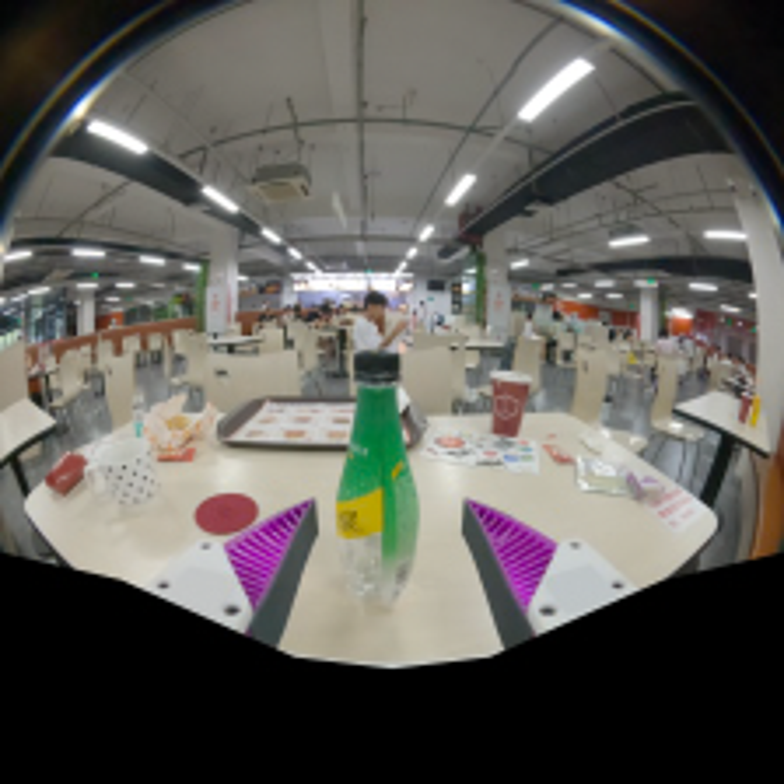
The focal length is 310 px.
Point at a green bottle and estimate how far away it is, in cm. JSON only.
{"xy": [376, 491], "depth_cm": 17.7}
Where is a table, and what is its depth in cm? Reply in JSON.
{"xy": [582, 519], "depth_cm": 31.7}
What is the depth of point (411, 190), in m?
4.58
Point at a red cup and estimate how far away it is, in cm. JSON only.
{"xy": [509, 404], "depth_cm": 58.1}
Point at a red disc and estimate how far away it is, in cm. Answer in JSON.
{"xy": [229, 512], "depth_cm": 32.1}
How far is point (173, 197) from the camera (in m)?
2.65
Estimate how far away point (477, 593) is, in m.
0.23
